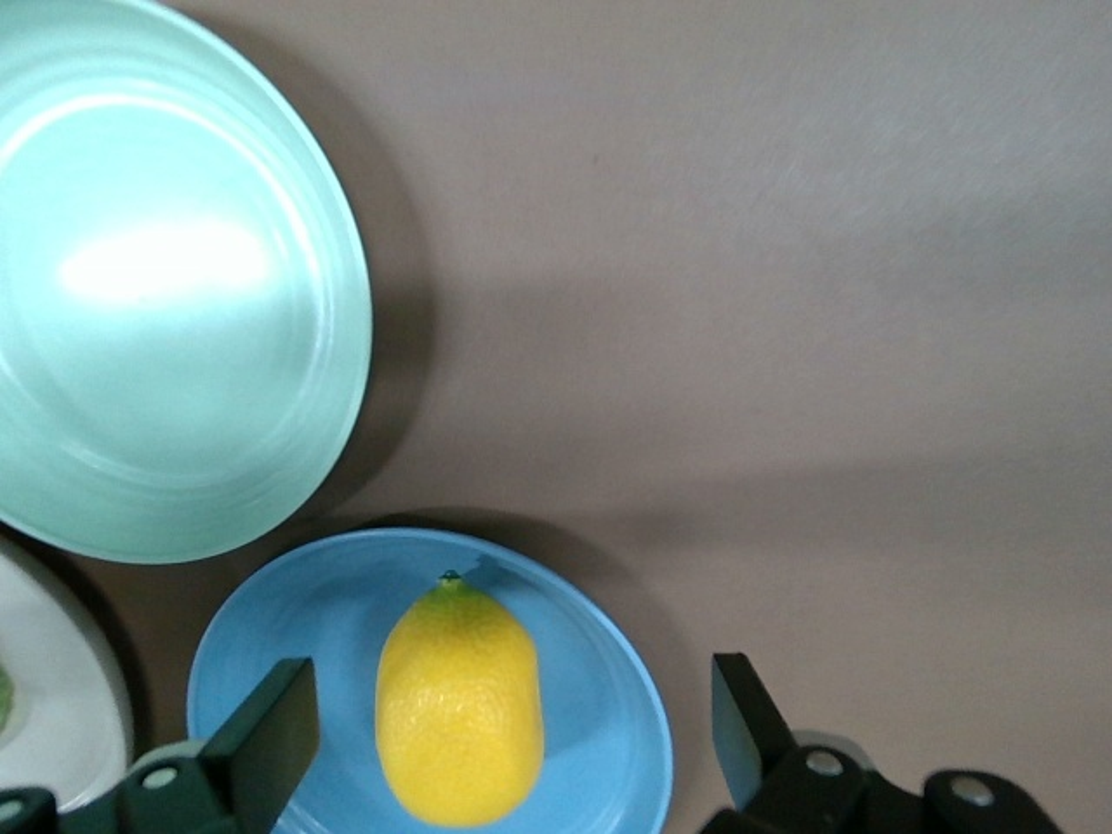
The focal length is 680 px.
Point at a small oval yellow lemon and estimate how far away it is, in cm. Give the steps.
Pixel: (459, 725)
Edges: (376, 700), (541, 700)
Apparent size = 541 - 376 = 165 px
Real size ≈ 5.5 cm
Distance from the camera = focal length × real size / apparent size = 680 × 5.5 / 165 = 22.7 cm
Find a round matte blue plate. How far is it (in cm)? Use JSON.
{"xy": [598, 695], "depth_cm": 26.0}
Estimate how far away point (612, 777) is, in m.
0.269
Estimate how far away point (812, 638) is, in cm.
25.5
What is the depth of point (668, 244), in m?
0.224
